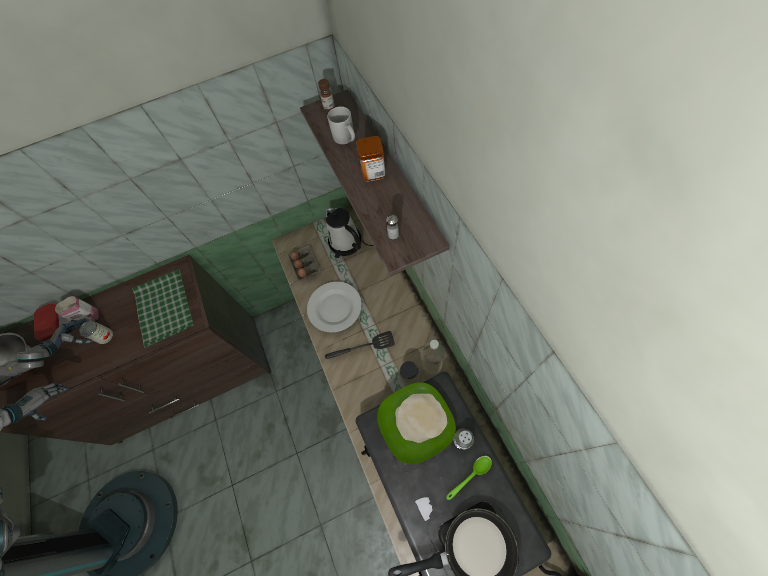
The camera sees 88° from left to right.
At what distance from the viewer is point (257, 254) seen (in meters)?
2.216

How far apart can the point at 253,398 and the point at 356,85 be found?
1.930 meters

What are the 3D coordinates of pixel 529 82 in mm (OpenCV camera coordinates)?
(207, -293, 564)

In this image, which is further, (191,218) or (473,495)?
(191,218)

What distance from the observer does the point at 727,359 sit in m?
0.452

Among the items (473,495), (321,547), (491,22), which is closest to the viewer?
(491,22)

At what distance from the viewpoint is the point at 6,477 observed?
2265mm

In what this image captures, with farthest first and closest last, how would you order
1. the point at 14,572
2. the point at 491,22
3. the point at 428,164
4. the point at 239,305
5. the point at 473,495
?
the point at 239,305
the point at 14,572
the point at 473,495
the point at 428,164
the point at 491,22

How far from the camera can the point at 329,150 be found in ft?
4.539

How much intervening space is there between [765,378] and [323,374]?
2.296 meters

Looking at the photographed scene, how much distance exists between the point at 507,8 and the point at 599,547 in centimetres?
130.0

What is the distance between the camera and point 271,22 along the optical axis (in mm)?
1295

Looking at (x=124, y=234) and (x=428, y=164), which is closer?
(x=428, y=164)

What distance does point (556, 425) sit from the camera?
3.303 ft

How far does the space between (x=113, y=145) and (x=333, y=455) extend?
6.099 ft

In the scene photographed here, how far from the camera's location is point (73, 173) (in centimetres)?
141.5

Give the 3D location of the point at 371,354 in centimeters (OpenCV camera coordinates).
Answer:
(-5.8, 30.8, 183.3)

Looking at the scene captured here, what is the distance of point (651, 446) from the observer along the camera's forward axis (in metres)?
0.664

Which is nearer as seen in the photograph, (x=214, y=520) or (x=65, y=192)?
(x=65, y=192)

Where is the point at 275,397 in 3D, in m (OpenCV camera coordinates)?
(-0.682, 0.688, 2.486)

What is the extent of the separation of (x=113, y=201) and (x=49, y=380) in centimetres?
87.1

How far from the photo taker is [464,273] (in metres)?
1.172

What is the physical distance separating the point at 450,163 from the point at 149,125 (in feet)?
3.666
